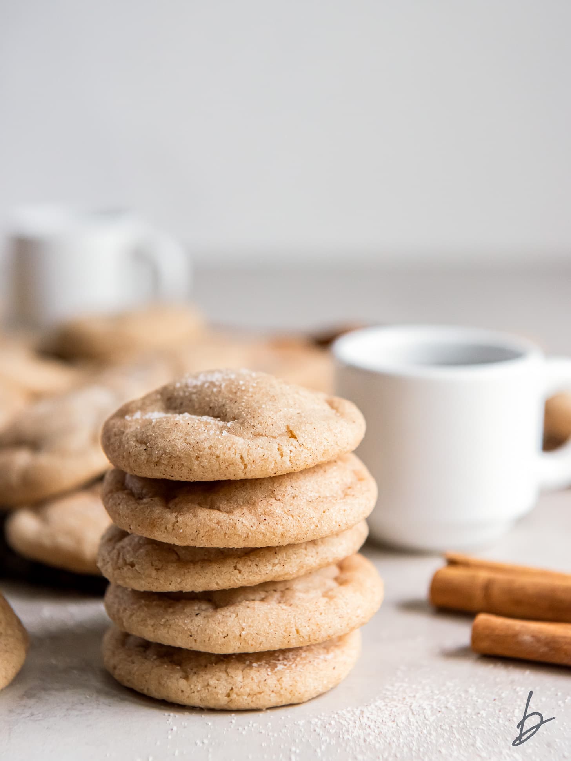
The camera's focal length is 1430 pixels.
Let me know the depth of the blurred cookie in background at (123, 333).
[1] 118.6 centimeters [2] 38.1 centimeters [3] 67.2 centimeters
3
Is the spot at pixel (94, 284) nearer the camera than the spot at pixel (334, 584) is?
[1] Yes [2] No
2
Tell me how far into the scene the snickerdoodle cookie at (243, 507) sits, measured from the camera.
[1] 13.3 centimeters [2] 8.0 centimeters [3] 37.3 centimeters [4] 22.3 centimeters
3
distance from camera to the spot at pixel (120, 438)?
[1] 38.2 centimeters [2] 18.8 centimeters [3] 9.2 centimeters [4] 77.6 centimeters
1
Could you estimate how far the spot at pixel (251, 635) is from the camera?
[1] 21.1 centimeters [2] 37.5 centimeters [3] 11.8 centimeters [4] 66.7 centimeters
2
